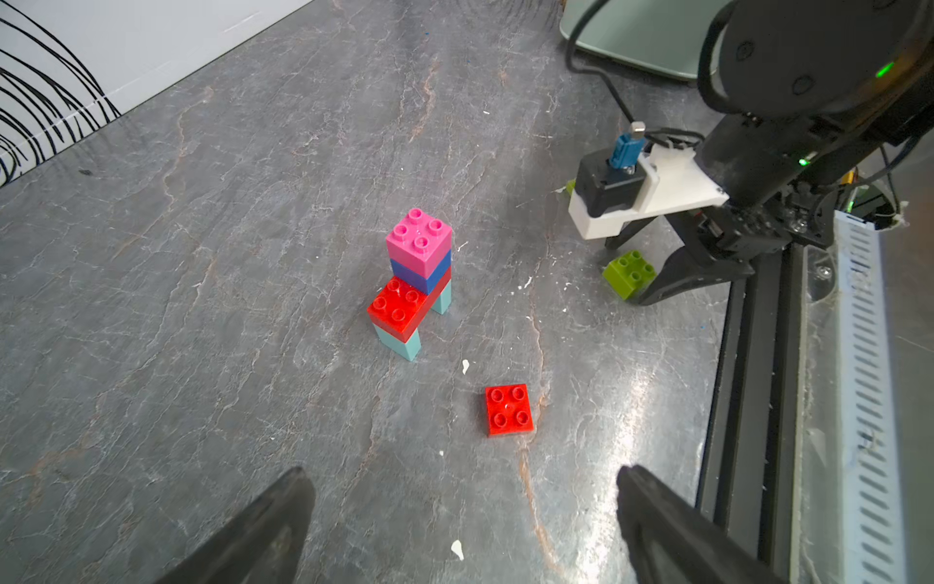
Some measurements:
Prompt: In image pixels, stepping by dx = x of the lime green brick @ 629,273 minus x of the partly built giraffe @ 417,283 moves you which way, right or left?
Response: right

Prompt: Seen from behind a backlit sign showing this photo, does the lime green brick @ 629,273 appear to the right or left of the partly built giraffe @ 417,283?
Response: left

